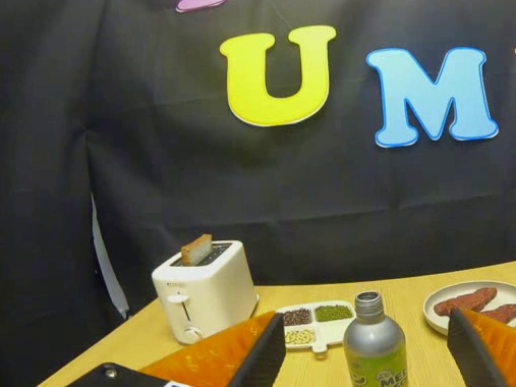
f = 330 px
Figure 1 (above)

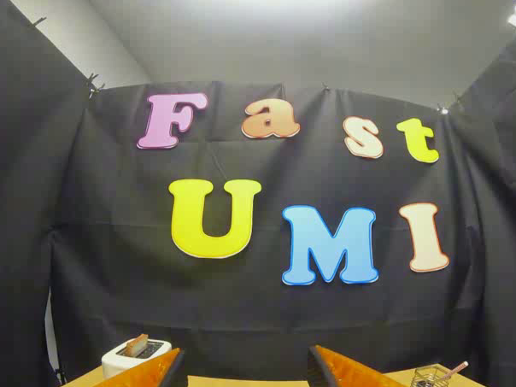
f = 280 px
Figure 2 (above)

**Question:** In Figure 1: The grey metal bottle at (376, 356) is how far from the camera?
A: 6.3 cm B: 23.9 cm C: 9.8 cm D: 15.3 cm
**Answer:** B

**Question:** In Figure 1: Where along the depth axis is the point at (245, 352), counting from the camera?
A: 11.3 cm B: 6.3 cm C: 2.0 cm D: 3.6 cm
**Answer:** A

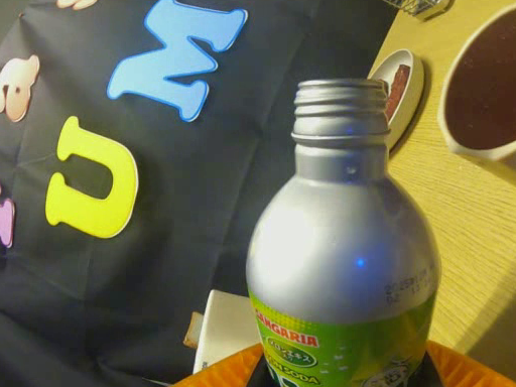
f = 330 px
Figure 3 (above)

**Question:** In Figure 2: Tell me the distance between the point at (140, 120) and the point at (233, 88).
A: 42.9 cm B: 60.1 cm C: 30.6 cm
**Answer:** A

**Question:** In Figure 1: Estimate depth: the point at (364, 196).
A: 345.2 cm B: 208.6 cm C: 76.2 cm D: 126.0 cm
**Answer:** C

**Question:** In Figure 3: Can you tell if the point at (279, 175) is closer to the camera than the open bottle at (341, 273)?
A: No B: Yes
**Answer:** A

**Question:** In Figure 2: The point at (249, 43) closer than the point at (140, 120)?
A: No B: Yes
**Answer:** A

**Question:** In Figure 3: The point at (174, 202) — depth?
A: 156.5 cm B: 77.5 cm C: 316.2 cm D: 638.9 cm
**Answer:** B

